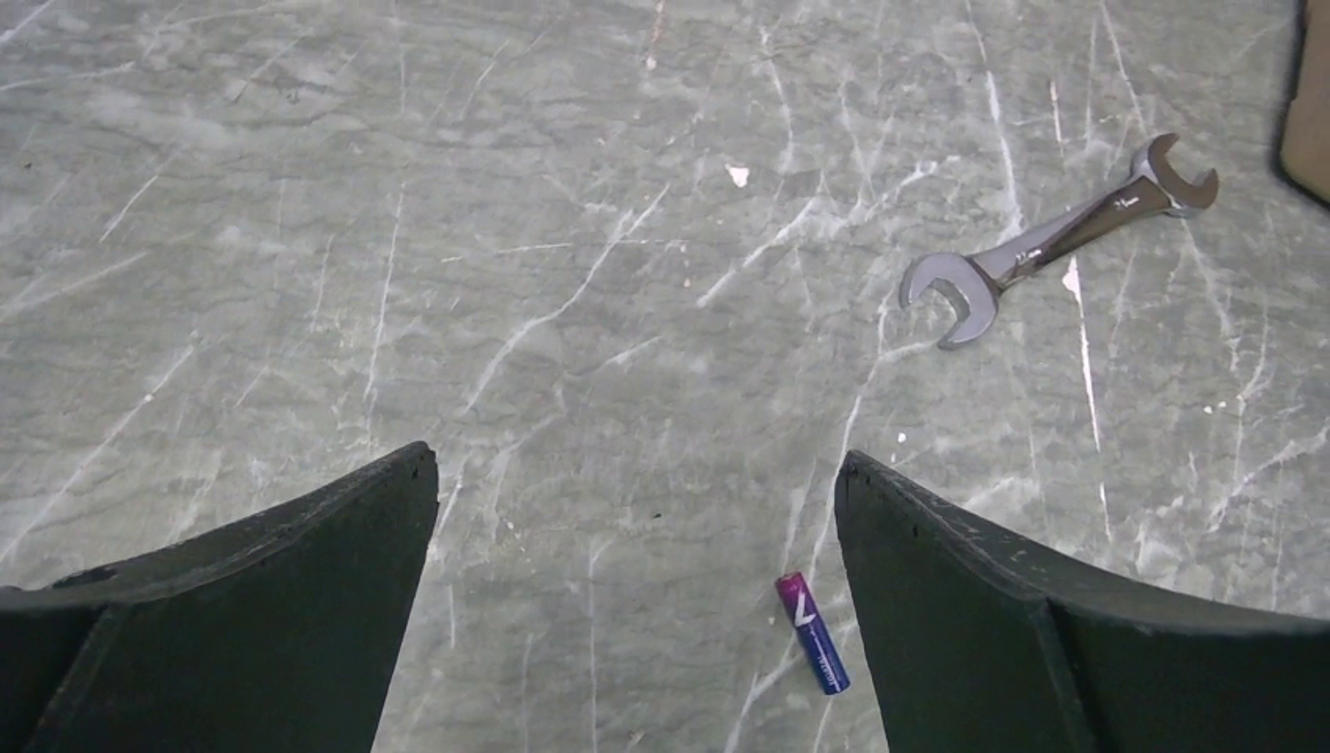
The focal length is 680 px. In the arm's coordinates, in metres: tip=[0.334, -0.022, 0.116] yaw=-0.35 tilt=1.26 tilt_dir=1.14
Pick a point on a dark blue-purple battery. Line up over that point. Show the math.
Dark blue-purple battery: pixel (791, 589)
Where the gripper would land: (577, 528)
Gap right in the image ≈ 0.078 m
Gap up in the image ≈ -0.019 m
Image right, in the arm's axes = (cos(yaw), sin(yaw)) = (cos(-0.35), sin(-0.35)) = (0.939, -0.343)
Image up, in the arm's axes = (-sin(yaw), cos(yaw)) = (0.343, 0.939)
Move = gap right × image right + gap up × image up = 0.078 × (0.939, -0.343) + (-0.019) × (0.343, 0.939) = (0.067, -0.045) m
New position = tip + move = (0.334, -0.022) + (0.067, -0.045) = (0.401, -0.067) m
Length of the move = √(0.067² + (-0.045)²) = 0.081 m
Already lined up (within 0.02 m)? 0.081 ≥ 0.02, so no
